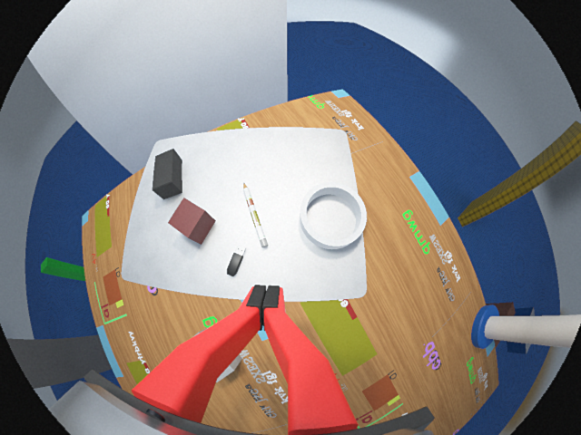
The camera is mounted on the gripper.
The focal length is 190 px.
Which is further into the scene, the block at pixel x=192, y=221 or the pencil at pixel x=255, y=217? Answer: pencil
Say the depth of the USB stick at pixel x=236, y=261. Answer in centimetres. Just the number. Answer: 24.3
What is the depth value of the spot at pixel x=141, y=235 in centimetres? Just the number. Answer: 26.0
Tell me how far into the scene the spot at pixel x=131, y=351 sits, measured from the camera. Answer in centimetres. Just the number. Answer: 19.0
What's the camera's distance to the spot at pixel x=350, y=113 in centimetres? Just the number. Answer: 35.2
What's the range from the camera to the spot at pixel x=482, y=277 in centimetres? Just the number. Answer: 102.9
